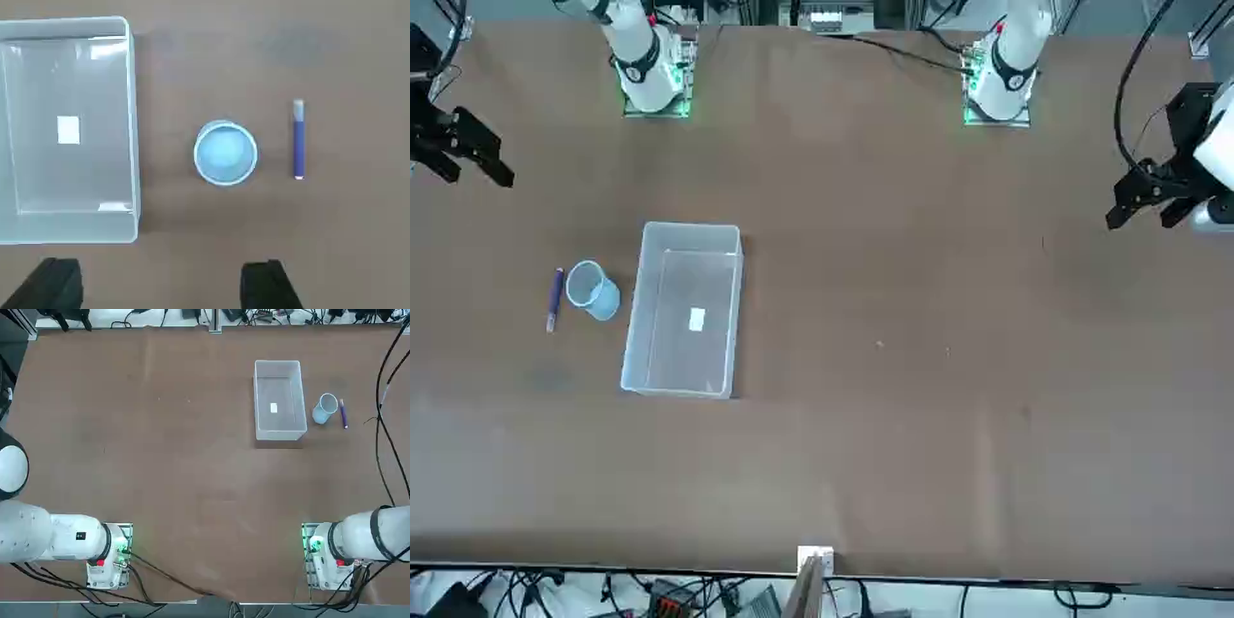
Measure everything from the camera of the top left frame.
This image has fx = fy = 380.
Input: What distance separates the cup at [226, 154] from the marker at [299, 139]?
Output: 0.126 m
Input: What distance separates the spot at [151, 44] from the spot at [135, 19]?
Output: 0.047 m
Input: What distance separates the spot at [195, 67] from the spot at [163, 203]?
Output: 0.236 m
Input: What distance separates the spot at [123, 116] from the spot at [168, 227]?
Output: 0.206 m
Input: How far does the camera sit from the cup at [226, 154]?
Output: 0.605 m
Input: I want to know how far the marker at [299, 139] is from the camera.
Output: 0.629 m
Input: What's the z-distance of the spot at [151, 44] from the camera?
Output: 0.602 m
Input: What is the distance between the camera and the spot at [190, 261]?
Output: 0.669 m
